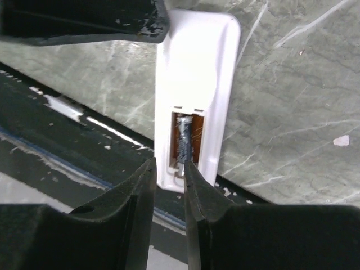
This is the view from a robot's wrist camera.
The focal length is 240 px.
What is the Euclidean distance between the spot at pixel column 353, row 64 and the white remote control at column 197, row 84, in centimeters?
I get 9.2 cm.
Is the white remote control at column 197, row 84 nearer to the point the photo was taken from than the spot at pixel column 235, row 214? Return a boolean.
false
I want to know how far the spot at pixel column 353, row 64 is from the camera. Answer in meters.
Roughly 0.142 m from the viewpoint.
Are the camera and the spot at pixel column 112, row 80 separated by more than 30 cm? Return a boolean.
false
